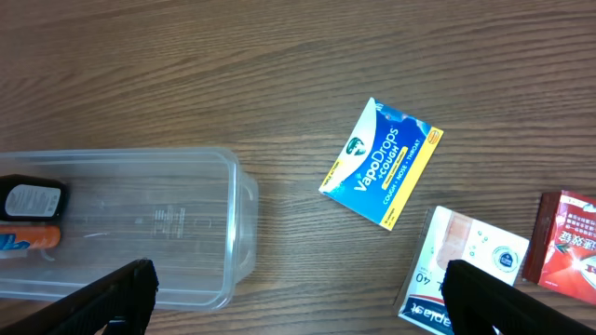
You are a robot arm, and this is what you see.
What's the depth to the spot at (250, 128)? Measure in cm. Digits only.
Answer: 36.5
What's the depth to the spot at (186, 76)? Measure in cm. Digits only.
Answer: 39.5
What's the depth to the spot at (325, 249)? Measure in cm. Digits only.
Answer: 32.3
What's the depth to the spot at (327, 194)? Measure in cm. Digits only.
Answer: 30.4
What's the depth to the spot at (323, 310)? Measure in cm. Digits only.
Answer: 31.1
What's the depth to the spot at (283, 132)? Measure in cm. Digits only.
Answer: 35.6
